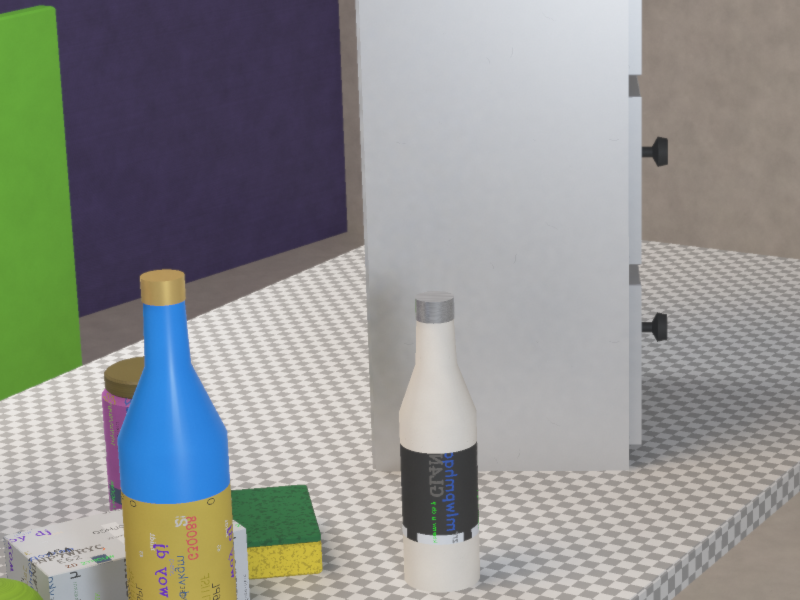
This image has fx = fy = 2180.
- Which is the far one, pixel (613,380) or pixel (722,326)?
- pixel (722,326)
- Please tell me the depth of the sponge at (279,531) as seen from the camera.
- 1.73 m
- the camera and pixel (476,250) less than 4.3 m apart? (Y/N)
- Y
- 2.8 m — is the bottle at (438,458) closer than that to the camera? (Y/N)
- Y
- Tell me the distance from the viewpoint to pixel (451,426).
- 1.66 m
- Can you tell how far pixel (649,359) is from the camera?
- 2.23 m
